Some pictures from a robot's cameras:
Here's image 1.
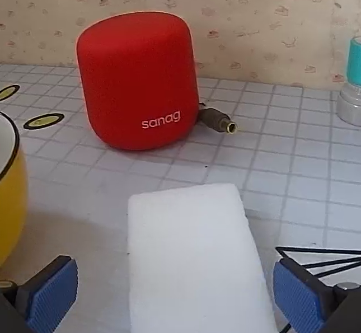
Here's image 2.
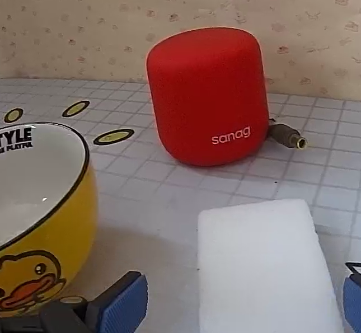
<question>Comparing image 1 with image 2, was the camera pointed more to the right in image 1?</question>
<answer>yes</answer>
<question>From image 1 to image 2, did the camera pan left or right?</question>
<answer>left</answer>
